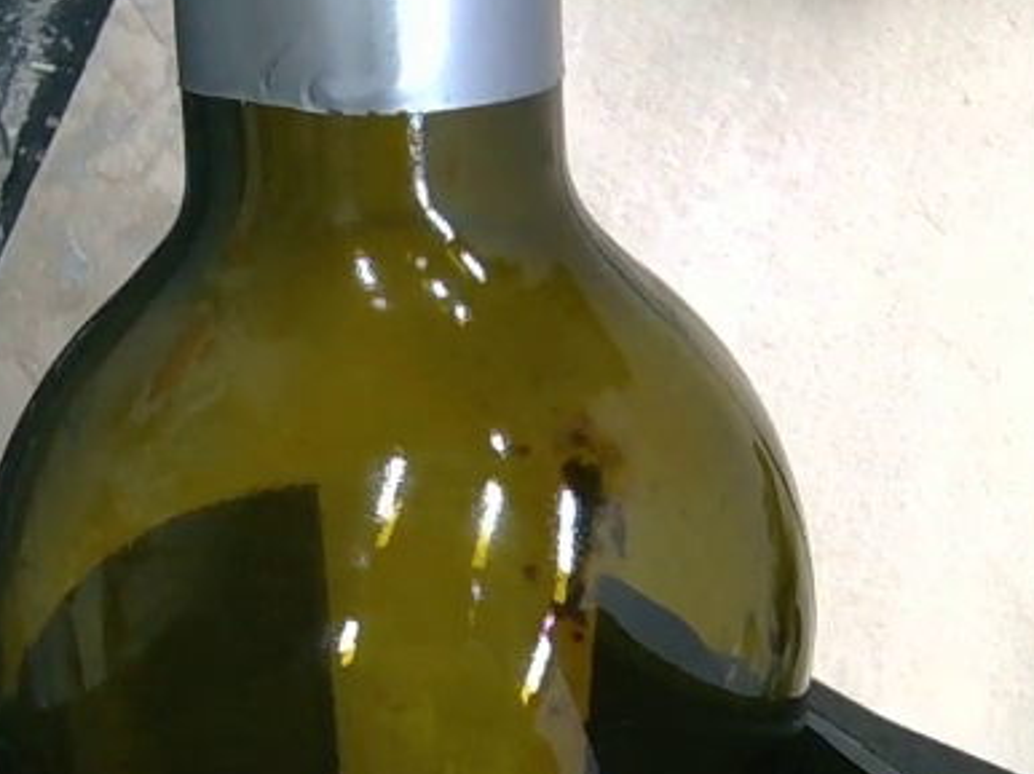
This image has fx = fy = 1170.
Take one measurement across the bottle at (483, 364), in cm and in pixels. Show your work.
True size ≈ 5.3 cm
Edges: (54, 364), (732, 364)
Size in pixels = 732 - 54 = 678 px
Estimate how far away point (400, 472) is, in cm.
7.5
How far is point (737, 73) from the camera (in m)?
0.261
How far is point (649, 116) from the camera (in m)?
0.254
